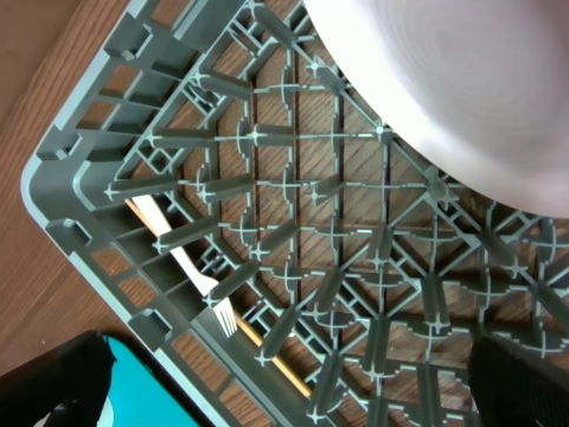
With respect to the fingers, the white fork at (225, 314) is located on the left.
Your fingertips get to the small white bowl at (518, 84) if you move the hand 10.6 cm right, 5.1 cm up and 11.5 cm forward.
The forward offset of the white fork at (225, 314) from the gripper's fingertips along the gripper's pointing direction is 19.0 cm.
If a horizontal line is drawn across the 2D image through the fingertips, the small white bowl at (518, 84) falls above it.
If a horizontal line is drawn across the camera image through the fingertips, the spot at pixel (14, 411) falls below it.
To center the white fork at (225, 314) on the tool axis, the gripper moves 5.6 cm left and 14.5 cm down.
